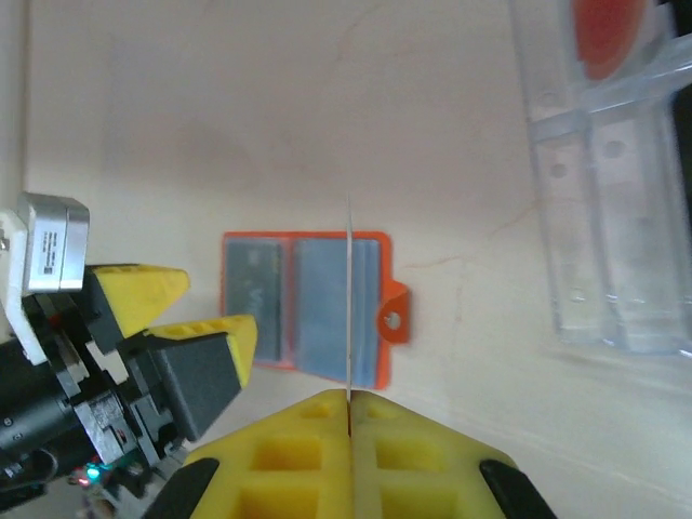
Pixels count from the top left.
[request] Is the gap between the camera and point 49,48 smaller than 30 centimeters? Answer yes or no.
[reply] no
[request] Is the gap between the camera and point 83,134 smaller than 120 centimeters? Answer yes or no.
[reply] yes
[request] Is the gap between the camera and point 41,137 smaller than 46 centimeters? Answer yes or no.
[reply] no
